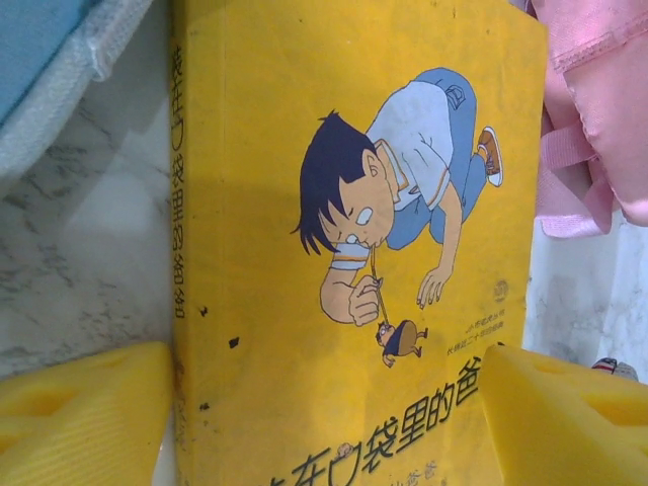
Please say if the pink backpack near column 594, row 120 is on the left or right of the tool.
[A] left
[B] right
[B] right
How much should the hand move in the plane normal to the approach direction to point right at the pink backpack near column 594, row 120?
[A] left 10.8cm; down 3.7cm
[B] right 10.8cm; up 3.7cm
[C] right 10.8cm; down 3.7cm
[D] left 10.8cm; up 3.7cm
[B] right 10.8cm; up 3.7cm
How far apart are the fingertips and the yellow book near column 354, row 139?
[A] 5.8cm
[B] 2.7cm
[A] 5.8cm
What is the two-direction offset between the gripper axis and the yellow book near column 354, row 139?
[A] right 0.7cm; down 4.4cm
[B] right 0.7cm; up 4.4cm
[B] right 0.7cm; up 4.4cm
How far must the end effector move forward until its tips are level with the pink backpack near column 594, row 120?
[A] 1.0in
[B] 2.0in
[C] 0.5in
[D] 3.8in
[D] 3.8in
